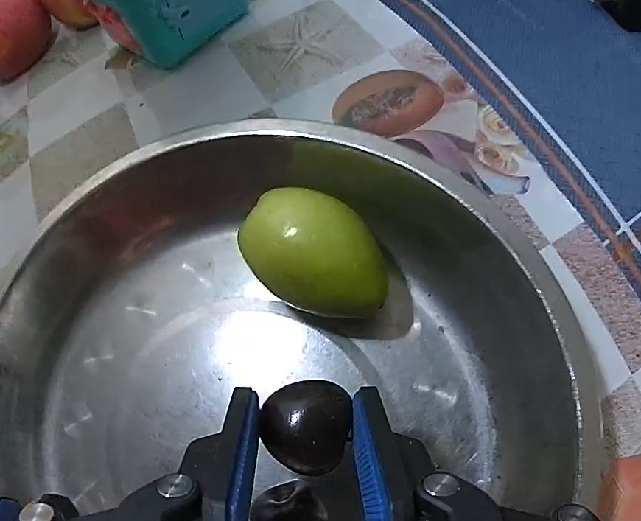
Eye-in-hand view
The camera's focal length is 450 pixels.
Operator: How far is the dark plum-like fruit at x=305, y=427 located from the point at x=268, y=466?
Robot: Looks like 46 millimetres.
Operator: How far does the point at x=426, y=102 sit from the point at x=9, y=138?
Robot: Roughly 250 millimetres in a straight line.
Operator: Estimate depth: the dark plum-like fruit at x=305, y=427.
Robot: It's about 113 millimetres away.
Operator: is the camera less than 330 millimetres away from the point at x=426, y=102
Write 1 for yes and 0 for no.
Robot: 1
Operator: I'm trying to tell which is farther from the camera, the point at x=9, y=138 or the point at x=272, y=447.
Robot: The point at x=9, y=138 sits farther back.
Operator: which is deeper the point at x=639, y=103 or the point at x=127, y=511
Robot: I think the point at x=639, y=103.
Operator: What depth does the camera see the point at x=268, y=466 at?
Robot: Estimated at 147 millimetres.
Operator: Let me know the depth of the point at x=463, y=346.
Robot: It's roughly 150 millimetres from the lens.
